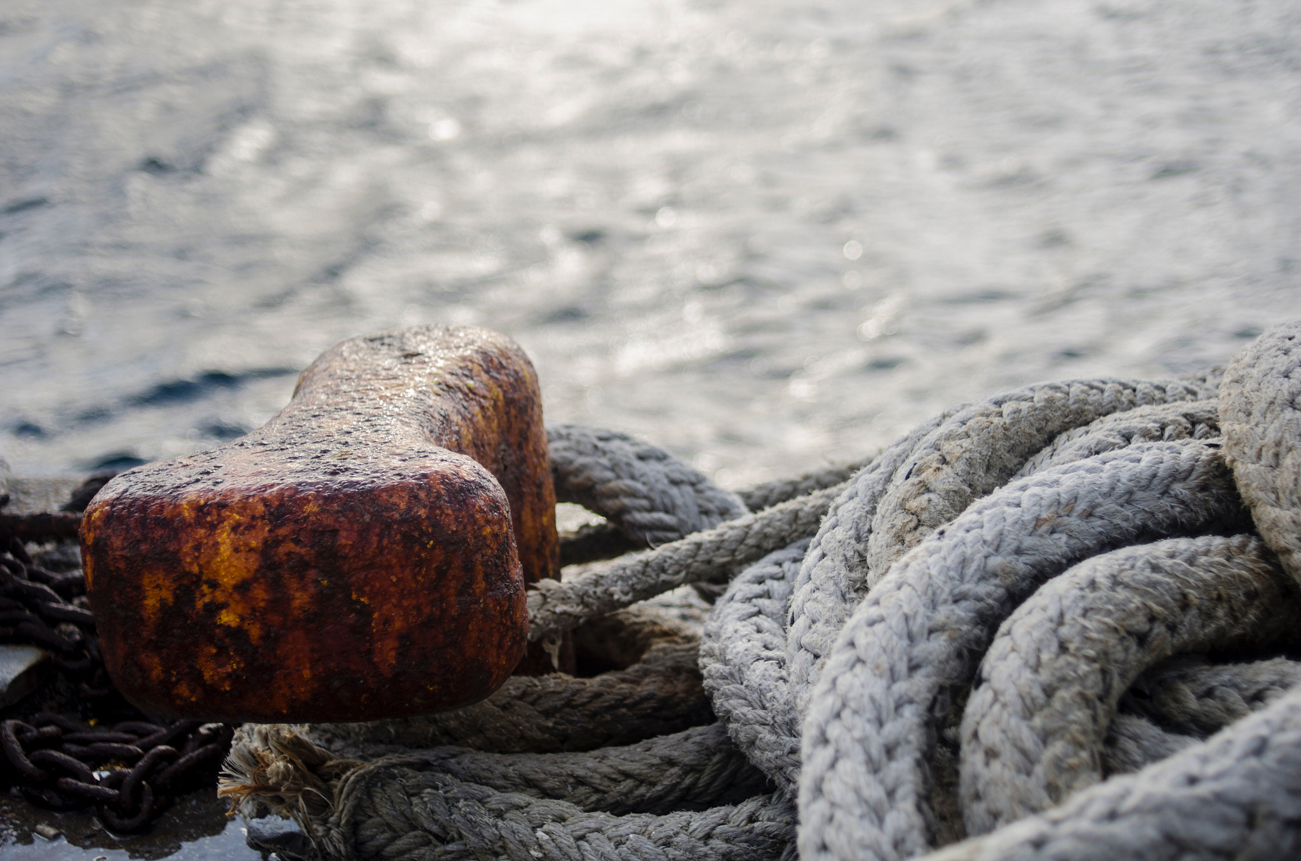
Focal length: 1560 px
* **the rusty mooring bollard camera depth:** 44.7 in
